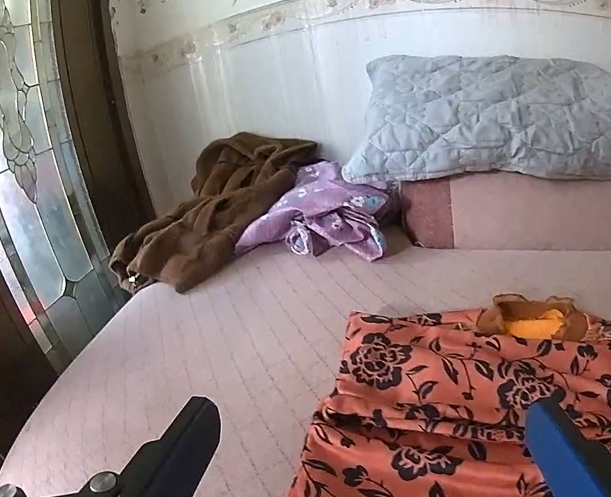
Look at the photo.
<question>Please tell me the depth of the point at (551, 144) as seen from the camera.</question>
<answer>54.8 cm from the camera.</answer>
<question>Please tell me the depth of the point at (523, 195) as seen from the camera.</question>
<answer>63.2 cm from the camera.</answer>
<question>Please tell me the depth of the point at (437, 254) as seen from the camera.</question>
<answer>68.0 cm from the camera.</answer>
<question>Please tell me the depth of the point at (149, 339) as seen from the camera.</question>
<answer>58.8 cm from the camera.</answer>
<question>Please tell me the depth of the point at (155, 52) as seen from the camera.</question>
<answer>105.3 cm from the camera.</answer>
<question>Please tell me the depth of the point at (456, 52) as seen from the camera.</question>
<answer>81.4 cm from the camera.</answer>
